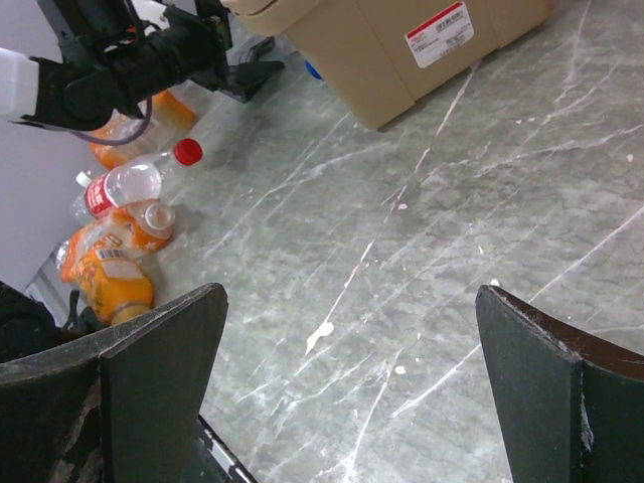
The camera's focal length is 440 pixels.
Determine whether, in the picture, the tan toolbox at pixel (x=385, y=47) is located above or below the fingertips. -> Above
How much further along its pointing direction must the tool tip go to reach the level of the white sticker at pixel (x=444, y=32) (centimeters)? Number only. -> 29.1
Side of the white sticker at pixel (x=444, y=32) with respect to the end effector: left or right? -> right
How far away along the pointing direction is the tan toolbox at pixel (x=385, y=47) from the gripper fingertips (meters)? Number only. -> 0.275
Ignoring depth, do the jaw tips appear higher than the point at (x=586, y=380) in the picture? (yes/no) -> Yes
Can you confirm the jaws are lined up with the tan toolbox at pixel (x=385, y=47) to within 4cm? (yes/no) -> No
